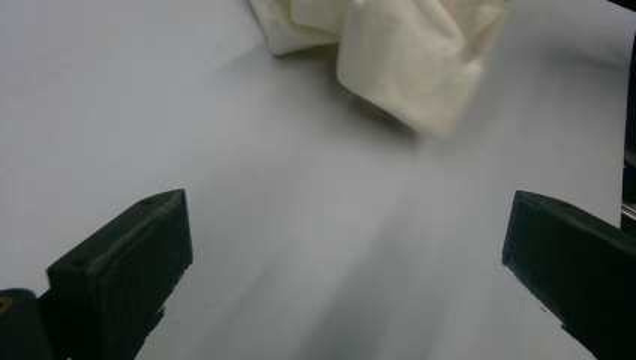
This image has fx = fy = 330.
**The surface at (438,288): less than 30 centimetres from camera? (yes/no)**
yes

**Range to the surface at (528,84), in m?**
0.259 metres

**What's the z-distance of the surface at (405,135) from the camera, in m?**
0.199 metres

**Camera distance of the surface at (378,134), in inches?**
7.7 inches

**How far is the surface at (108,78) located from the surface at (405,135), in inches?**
6.9 inches

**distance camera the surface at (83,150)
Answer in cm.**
15.2 centimetres

